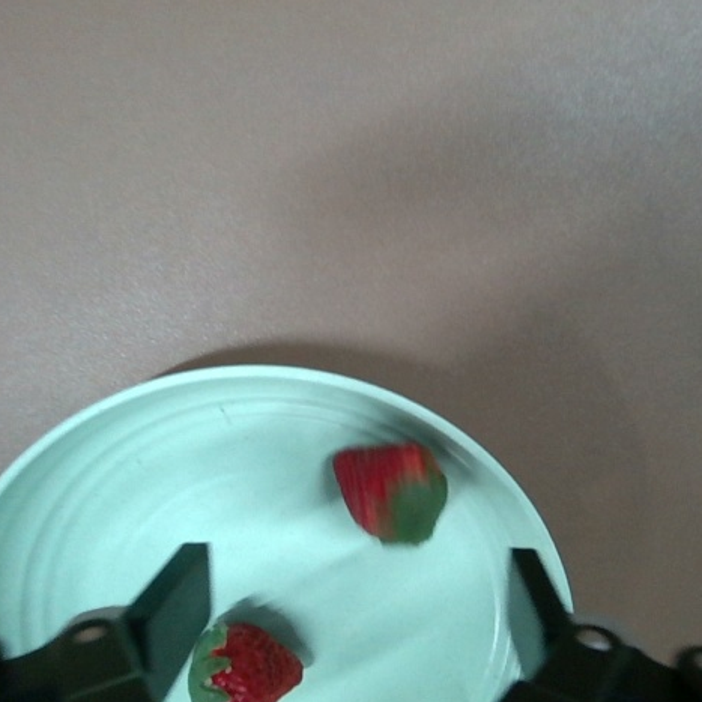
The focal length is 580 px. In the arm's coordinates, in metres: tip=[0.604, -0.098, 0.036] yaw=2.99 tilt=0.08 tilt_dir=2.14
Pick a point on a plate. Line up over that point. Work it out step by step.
Plate: at (62, 496)
Spot straight below the gripper: (361, 535)
Gap right in the picture ≈ -0.093 m
Gap up in the picture ≈ 0.020 m
Picture right, in the arm's axes = (cos(yaw), sin(yaw)) = (cos(2.99), sin(2.99)) = (-0.989, 0.151)
Picture up, in the arm's axes = (-sin(yaw), cos(yaw)) = (-0.151, -0.989)
Move = gap right × picture right + gap up × picture up = -0.093 × (-0.989, 0.151) + 0.020 × (-0.151, -0.989) = (0.089, -0.034) m
Goal = tip + move = (0.604, -0.098) + (0.089, -0.034) = (0.693, -0.132) m
Distance to move = √(0.089² + (-0.034)²) = 0.095 m
Already lined up (within 0.02 m)? 0.095 ≥ 0.02, so no
